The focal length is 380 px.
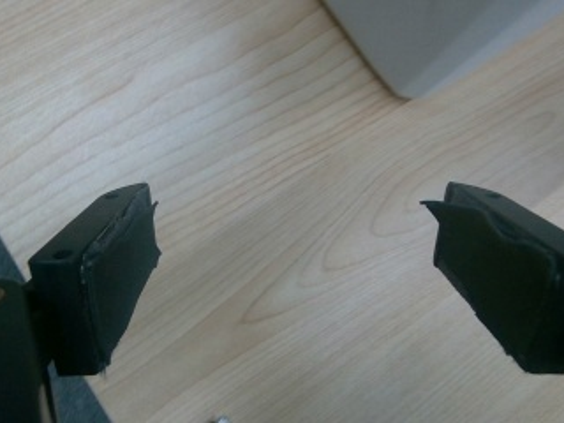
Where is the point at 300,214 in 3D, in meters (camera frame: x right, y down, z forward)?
(0.009, 0.001, 0.190)

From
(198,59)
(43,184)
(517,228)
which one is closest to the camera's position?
(517,228)

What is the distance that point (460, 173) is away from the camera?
206 millimetres

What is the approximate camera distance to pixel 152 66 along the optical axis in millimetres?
191

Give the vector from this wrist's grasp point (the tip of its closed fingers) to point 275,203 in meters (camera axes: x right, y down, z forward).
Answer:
(-0.009, -0.006, 0.077)

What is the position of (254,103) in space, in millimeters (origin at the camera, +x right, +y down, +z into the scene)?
(-14, -55, 195)

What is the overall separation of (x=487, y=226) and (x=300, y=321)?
0.375ft

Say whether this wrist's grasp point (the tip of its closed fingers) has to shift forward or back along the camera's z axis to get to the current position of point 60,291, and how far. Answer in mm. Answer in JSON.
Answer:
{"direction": "back", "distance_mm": 43}

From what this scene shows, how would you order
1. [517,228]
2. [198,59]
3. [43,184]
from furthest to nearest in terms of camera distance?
[198,59] > [43,184] > [517,228]

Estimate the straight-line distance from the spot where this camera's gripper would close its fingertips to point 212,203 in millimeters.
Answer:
83

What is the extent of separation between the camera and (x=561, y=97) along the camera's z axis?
223mm

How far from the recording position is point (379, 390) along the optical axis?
0.603 feet

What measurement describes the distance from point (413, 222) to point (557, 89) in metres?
0.121

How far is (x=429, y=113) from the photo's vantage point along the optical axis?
20.9 cm

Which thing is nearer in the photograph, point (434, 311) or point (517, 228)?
point (517, 228)

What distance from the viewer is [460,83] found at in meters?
0.215

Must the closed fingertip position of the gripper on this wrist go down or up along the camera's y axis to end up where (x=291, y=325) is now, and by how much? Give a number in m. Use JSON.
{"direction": "down", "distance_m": 0.052}

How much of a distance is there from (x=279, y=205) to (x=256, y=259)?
29mm

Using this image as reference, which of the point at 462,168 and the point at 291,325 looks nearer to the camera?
the point at 291,325

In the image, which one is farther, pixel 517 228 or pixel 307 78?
pixel 307 78

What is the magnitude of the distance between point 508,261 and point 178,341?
0.463 ft

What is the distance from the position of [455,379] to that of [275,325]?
0.306 feet

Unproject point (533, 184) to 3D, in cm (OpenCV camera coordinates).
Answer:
(13.6, -1.5, 21.2)

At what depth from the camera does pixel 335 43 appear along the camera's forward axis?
20.7cm

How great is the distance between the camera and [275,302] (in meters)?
0.182

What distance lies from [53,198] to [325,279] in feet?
0.440

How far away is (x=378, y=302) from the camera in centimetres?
19.0
